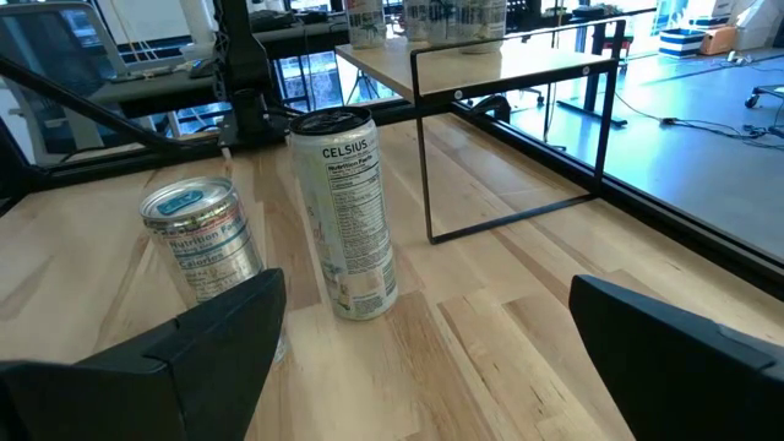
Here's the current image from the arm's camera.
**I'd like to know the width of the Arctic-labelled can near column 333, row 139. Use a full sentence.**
The width across the Arctic-labelled can near column 333, row 139 works out to 5.2 centimeters.

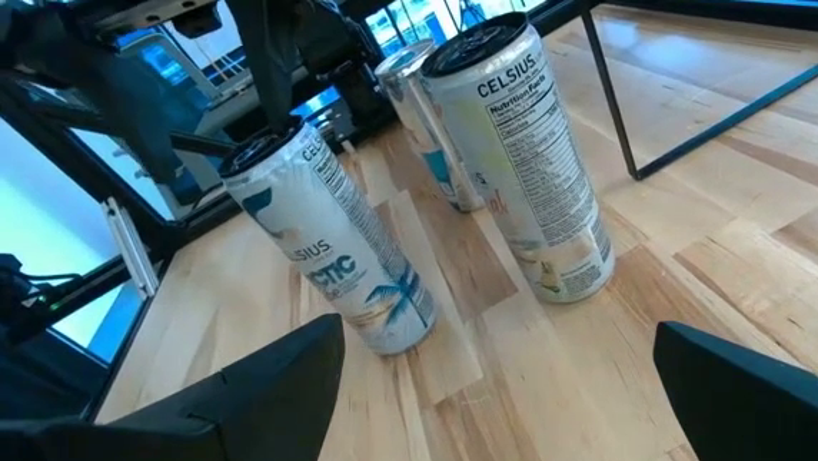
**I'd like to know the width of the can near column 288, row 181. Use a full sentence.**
The width across the can near column 288, row 181 works out to 5.3 centimeters.

